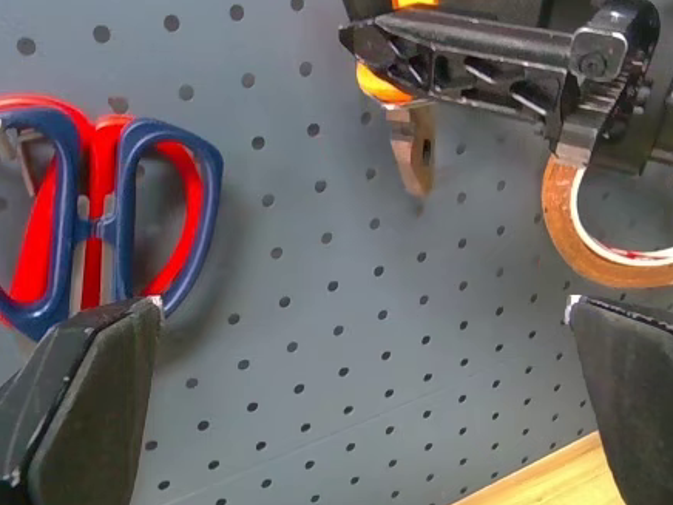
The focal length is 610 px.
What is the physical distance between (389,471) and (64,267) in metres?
0.235

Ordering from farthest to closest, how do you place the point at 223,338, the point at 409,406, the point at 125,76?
1. the point at 409,406
2. the point at 223,338
3. the point at 125,76

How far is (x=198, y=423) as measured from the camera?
282 mm

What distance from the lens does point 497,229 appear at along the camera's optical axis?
0.322m

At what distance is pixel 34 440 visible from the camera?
0.207 ft

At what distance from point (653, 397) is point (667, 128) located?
92 mm

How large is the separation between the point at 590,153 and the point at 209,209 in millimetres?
131

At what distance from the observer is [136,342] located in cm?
9.4

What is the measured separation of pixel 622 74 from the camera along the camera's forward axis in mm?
144

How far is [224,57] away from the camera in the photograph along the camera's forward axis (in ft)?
0.753

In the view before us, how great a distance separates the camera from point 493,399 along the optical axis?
380mm

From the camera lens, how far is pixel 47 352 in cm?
7.6

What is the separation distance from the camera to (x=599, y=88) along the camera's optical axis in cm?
14.7

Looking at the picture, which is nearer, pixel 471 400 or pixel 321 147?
pixel 321 147

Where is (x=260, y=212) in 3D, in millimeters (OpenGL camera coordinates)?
(-32, 17, -255)

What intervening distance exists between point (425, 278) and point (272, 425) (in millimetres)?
107

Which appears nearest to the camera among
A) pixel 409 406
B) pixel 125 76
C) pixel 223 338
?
pixel 125 76

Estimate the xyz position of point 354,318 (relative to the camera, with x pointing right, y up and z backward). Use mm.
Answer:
(9, -33, -301)

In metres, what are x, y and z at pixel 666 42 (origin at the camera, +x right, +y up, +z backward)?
(0.076, 0.049, -0.143)

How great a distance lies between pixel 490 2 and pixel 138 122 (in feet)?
0.388

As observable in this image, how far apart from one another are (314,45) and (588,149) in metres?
0.127

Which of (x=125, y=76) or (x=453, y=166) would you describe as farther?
(x=453, y=166)

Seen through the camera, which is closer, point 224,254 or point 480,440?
point 224,254
